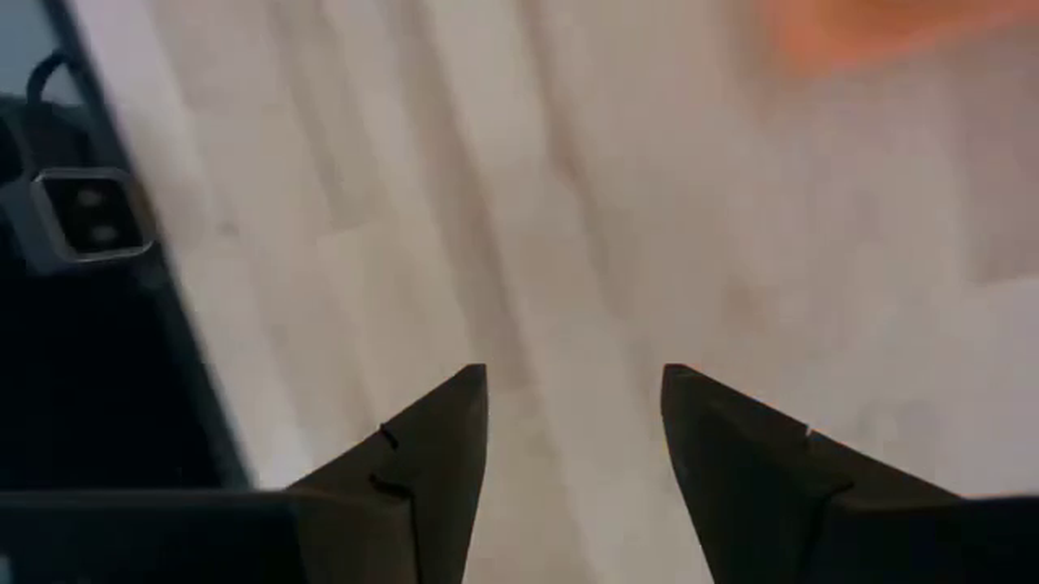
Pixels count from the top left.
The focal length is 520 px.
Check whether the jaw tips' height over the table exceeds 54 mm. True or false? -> True.
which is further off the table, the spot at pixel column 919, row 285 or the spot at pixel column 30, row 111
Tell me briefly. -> The spot at pixel column 30, row 111 is higher.
